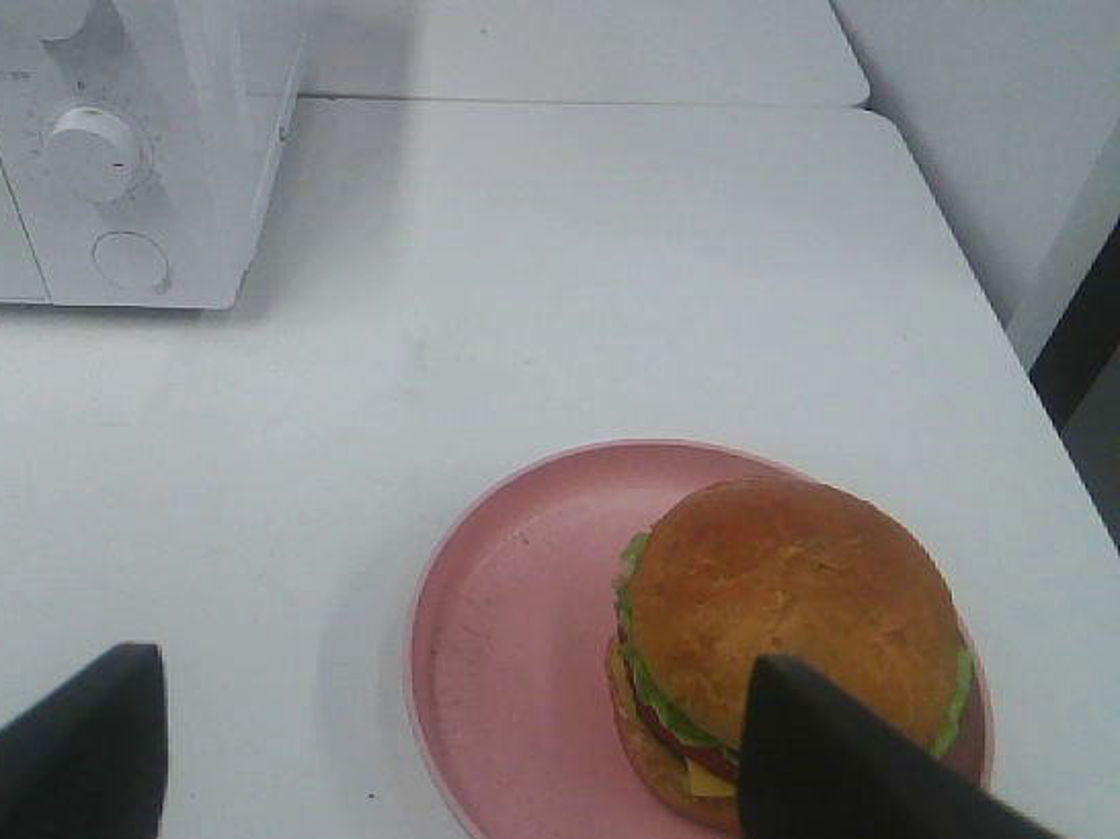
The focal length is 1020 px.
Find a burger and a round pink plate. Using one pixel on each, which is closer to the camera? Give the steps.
Burger: pixel (792, 585), depth ≈ 28.6 cm
Round pink plate: pixel (507, 636), depth ≈ 40.0 cm
Depths: 28.6 < 40.0
Closer to the camera: burger
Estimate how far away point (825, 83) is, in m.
0.712
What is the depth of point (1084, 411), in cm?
117.9
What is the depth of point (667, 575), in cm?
30.9
